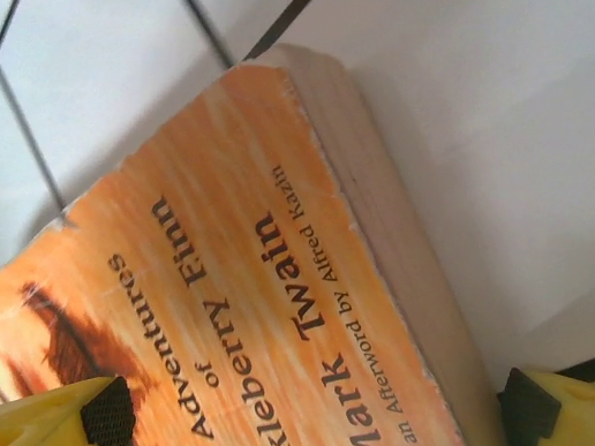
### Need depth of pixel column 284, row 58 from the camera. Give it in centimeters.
8 cm or so.

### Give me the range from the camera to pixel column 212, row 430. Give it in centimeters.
The depth is 11 cm.

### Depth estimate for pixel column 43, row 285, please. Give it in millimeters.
The camera is 129 mm from pixel column 43, row 285.

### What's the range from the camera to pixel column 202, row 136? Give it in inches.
Approximately 3 in.

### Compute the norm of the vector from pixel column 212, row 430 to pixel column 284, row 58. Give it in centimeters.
Estimated: 8 cm.

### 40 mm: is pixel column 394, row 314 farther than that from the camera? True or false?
true

